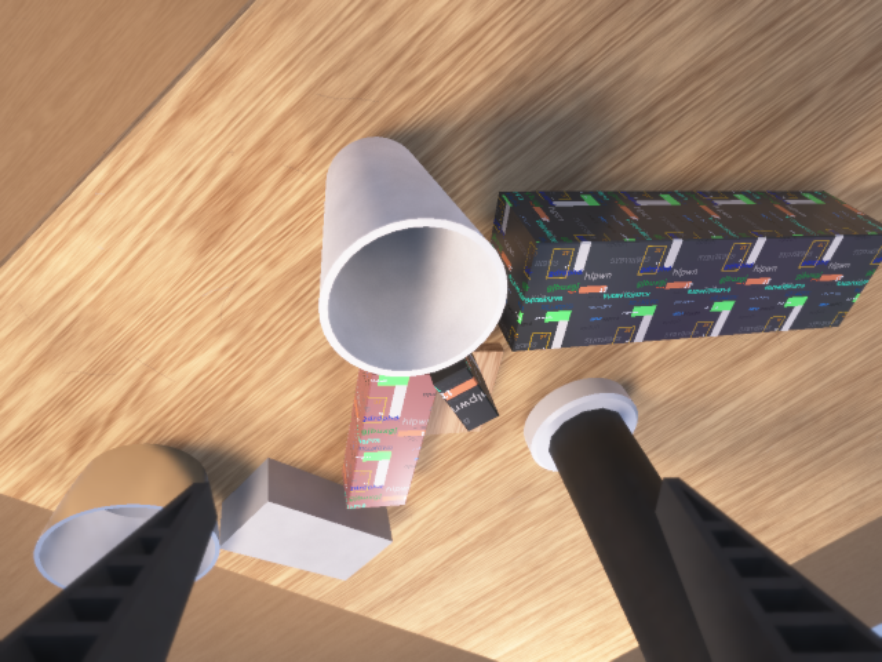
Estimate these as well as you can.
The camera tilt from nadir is 41 degrees.
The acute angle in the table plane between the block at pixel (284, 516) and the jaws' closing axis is 45 degrees.
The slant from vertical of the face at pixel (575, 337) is 90 degrees.
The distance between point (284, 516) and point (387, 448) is 90 millimeters.
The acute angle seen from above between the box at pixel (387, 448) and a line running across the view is 78 degrees.
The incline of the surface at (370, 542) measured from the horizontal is 1 degree.
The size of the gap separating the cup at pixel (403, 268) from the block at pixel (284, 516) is 188 millimeters.
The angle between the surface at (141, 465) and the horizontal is 77 degrees.
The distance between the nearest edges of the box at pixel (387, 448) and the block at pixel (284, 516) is 15 millimeters.
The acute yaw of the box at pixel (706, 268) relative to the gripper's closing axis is 6 degrees.
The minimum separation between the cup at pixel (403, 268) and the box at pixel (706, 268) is 39 millimeters.
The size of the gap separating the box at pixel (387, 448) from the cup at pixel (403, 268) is 72 millimeters.
